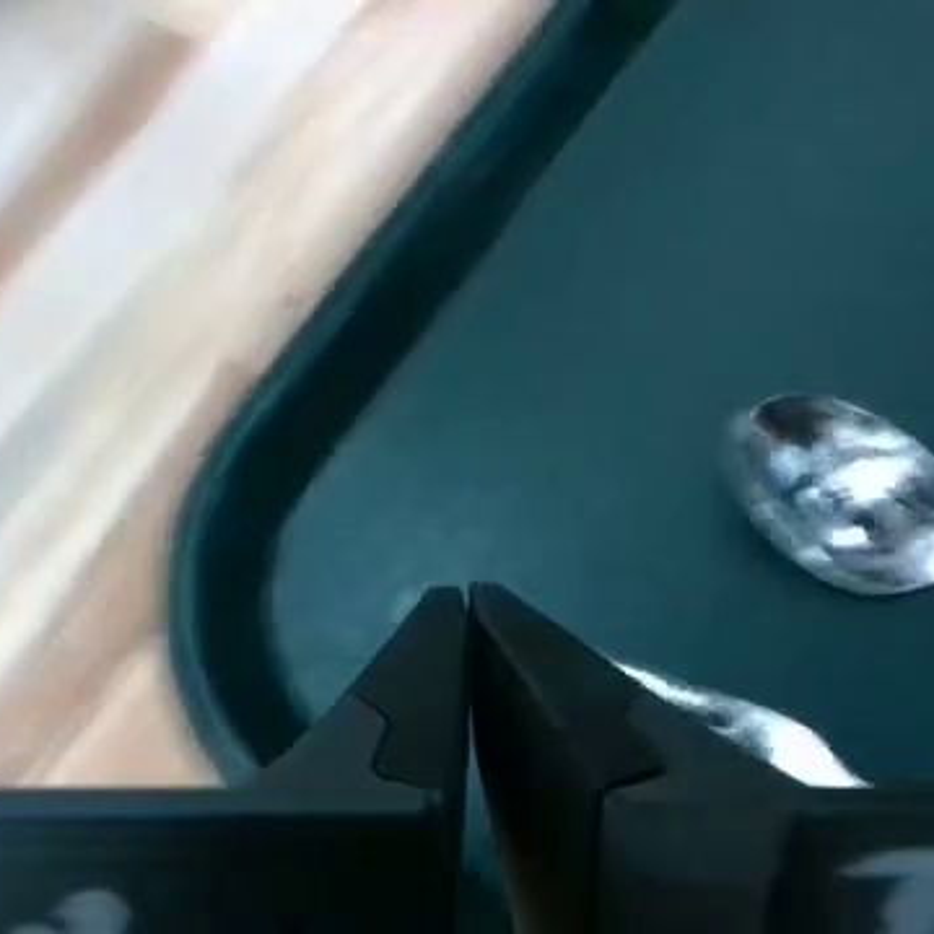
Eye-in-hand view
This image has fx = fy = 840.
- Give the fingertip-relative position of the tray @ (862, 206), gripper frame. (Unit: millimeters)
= 113 right, 47 up and 129 forward
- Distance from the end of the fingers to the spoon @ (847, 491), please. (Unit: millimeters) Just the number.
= 116
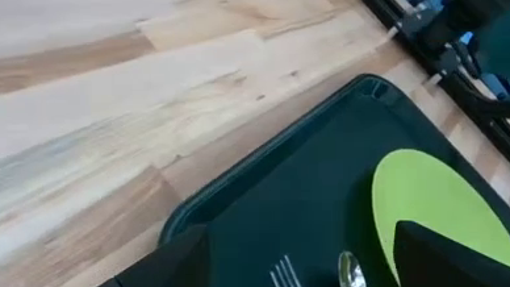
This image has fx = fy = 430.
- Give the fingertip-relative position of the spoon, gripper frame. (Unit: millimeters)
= 61 right, 146 down and 190 forward
